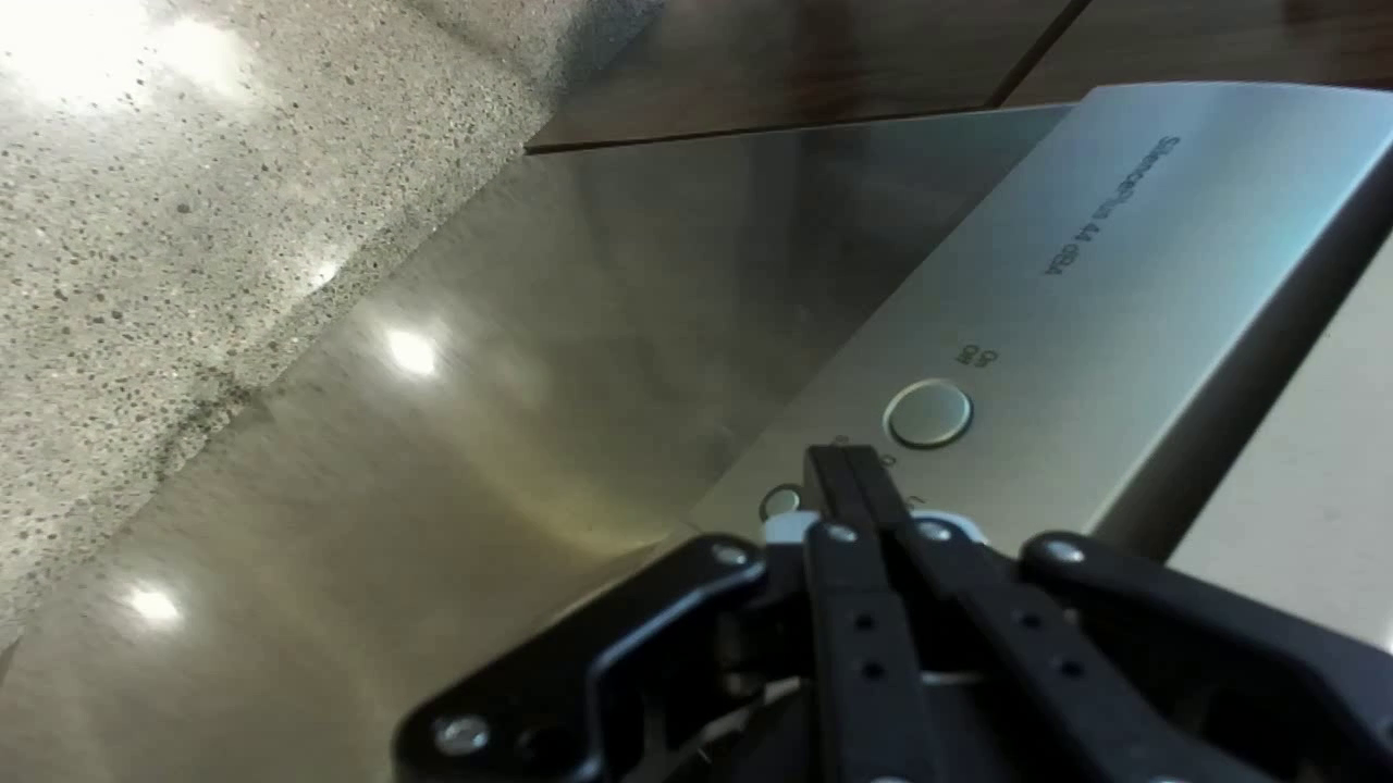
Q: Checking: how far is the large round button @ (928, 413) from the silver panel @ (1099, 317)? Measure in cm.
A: 4.9cm
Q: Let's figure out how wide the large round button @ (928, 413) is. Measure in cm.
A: 2.3cm
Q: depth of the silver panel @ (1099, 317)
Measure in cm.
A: 20.3cm
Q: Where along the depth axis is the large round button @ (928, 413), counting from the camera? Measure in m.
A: 0.206m
